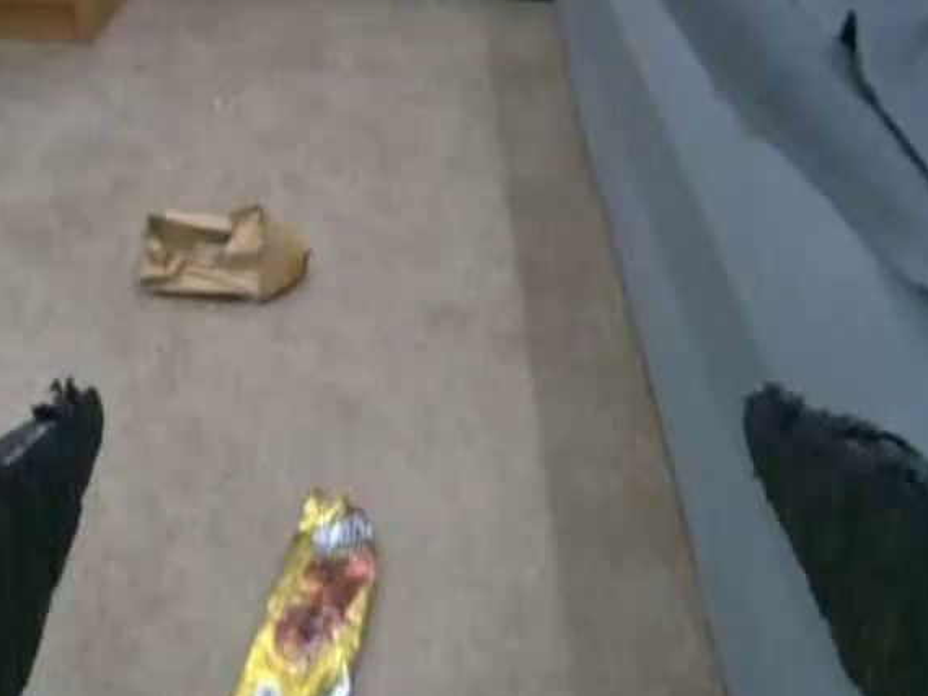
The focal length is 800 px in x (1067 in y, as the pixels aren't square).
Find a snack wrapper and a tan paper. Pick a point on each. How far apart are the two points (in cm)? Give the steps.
Snack wrapper: pixel (305, 631), depth ≈ 58.2 cm
Tan paper: pixel (220, 256), depth ≈ 85.1 cm
Offset across the image ≈ 27.1 cm
Depth offset = 85.1 - 58.2 = 26.9 cm
Total distance = √(offset across the image² + depth offset²) = √(27.1² + 26.9²) = 38.2 cm
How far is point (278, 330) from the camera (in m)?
0.841
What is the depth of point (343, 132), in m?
1.154
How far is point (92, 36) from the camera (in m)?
1.349
